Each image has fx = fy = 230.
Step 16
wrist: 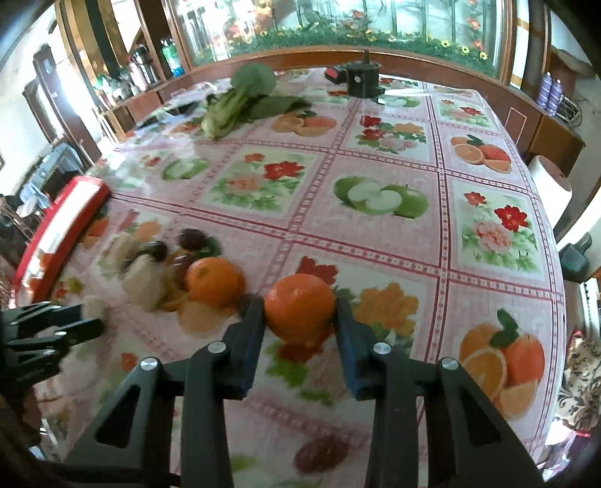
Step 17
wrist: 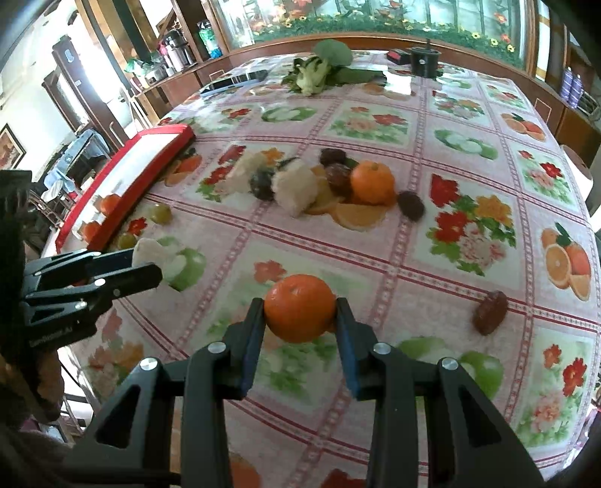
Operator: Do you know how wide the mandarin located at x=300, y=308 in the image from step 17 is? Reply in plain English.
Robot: 3.3 centimetres or so.
